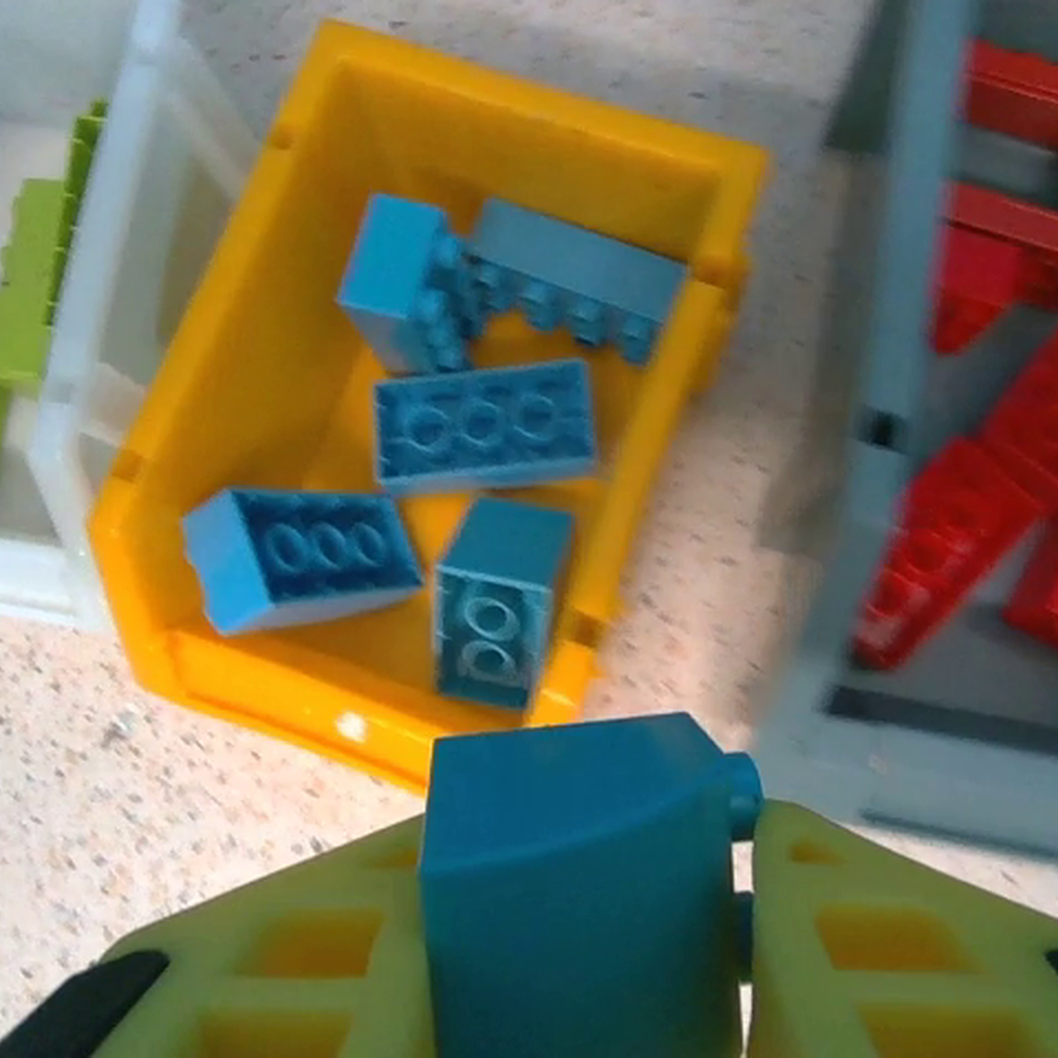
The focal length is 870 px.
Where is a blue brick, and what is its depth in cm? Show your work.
Location: (283, 560)
Edge pixels: (293, 491), (312, 622)
Apparent size = sqrt((312 - 293)^2 + (622 - 491)^2) = 132 px
Physical size: about 3.5 cm
Distance from the camera = focal length * physical size / apparent size = 870 * 3.5 / 132 = 23.1 cm
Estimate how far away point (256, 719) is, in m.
0.232
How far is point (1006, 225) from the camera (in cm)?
24.4
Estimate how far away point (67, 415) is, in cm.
20.2
